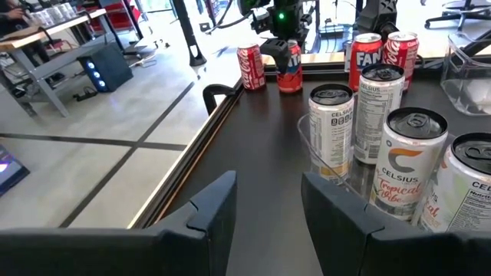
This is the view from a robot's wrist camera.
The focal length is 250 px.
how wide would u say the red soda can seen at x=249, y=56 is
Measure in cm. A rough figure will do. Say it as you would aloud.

Six centimetres.

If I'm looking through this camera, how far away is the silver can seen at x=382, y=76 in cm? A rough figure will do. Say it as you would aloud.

Thirty-four centimetres.

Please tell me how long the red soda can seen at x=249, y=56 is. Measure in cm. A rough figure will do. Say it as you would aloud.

Twelve centimetres.

